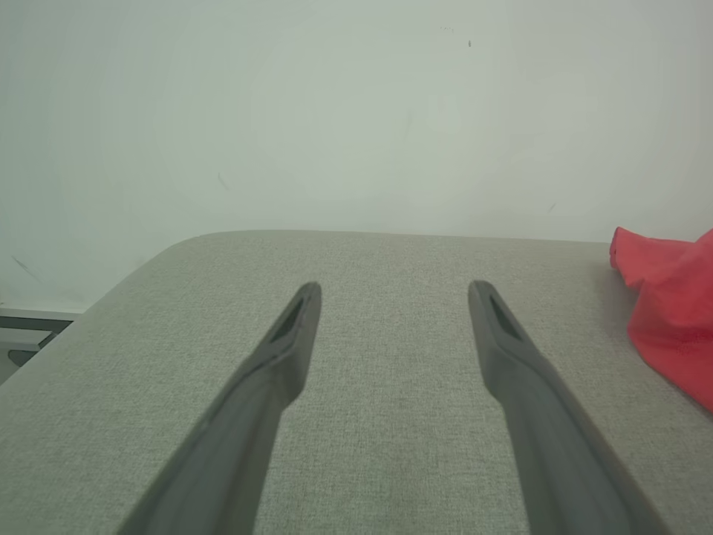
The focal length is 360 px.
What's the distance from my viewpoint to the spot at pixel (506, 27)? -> 0.520 m
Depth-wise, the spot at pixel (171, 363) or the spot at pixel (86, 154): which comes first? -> the spot at pixel (171, 363)
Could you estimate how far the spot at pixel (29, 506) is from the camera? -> 0.200 m
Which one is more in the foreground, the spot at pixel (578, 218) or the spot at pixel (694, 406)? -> the spot at pixel (694, 406)
